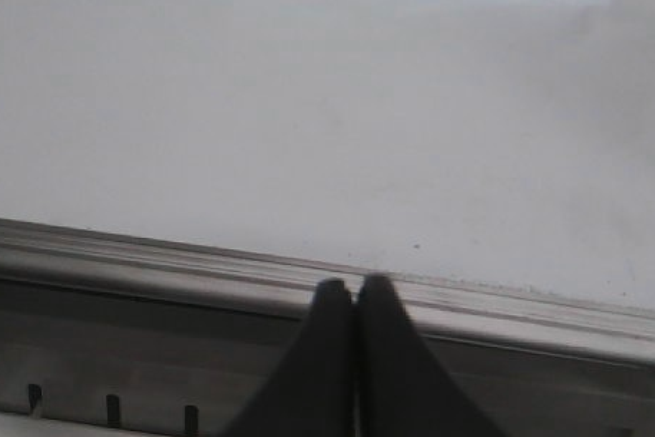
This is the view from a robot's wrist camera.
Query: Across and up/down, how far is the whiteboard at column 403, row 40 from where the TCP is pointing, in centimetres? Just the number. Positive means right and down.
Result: +2.3, -0.7
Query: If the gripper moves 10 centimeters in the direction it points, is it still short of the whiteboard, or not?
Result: Yes.
